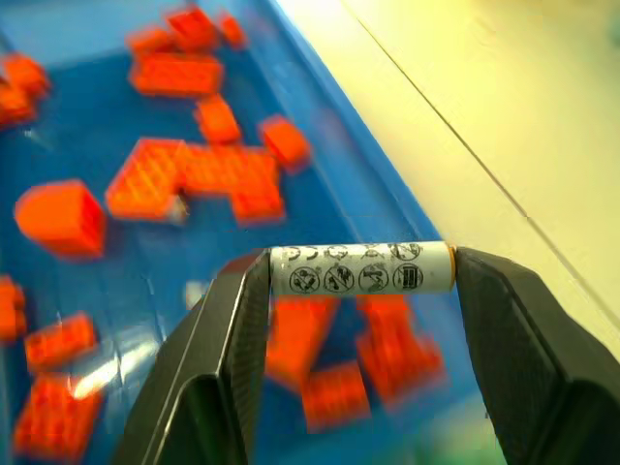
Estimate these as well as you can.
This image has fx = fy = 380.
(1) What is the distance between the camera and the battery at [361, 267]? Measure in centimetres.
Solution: approx. 9.8 centimetres
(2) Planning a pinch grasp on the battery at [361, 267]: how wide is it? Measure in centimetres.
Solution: approx. 1.3 centimetres
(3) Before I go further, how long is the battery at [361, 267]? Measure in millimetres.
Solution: approx. 46 millimetres
